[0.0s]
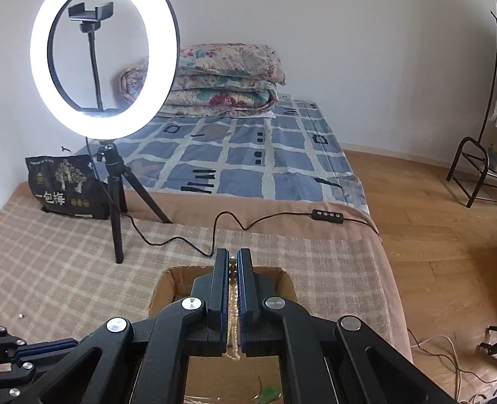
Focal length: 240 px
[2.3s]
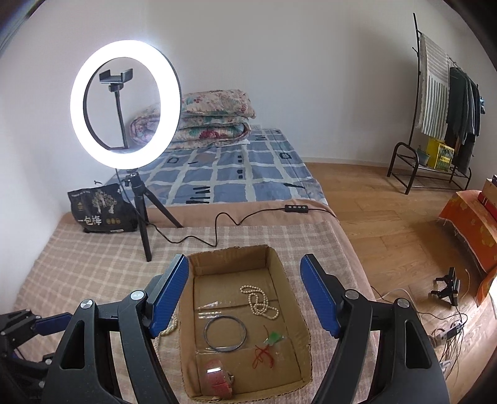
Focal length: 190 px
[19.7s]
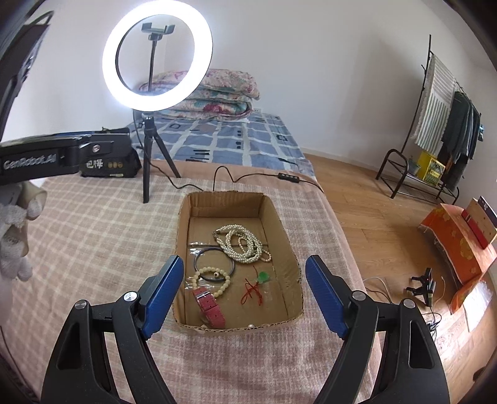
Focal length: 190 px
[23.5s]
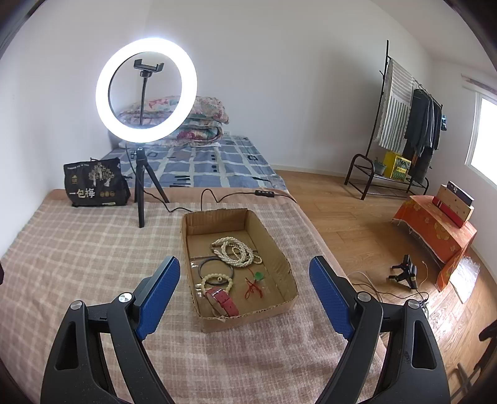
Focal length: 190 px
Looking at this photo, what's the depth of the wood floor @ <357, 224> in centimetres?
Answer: 122.1 cm
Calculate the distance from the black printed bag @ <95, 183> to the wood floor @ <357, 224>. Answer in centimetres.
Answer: 151.0 cm
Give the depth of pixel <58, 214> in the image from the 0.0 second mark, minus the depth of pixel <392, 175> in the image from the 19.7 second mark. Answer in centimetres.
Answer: -121.9 cm
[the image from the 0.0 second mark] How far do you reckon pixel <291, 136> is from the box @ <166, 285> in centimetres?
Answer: 75.1 cm
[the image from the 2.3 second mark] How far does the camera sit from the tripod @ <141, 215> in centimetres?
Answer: 39.0 cm
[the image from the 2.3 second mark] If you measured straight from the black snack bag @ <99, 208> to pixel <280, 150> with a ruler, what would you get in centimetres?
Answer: 90.9 cm
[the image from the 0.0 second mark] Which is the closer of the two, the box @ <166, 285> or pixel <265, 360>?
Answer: Pixel <265, 360>
